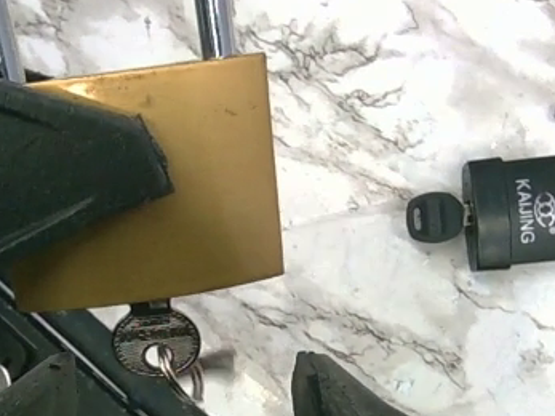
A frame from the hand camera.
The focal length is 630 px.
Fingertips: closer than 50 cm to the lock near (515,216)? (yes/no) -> yes
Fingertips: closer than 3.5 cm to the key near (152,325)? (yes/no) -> yes
